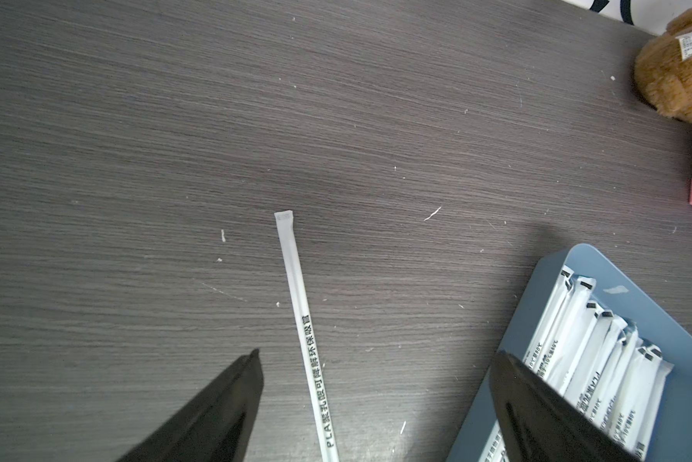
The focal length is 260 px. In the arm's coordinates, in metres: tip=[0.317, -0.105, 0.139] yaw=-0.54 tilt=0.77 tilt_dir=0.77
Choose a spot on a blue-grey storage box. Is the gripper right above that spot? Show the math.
Blue-grey storage box: pixel (675, 446)
Where the gripper would land: (332, 334)
Offset right in the image ≈ 0.309 m
Offset up in the image ≈ -0.095 m
Image right, in the arm's axes = (cos(yaw), sin(yaw)) = (cos(-0.54), sin(-0.54)) = (0.858, -0.514)
Image up, in the arm's axes = (-sin(yaw), cos(yaw)) = (0.514, 0.858)
Move = offset right · image right + offset up · image up = 0.309 · (0.858, -0.514) + (-0.095) · (0.514, 0.858) = (0.216, -0.240) m
Target = tip + move = (0.317, -0.105) + (0.216, -0.240) = (0.533, -0.345) m
Distance to move = √(0.216² + (-0.240)²) = 0.323 m
Lined up (within 0.02 m)? 0.323 ≥ 0.02, so no
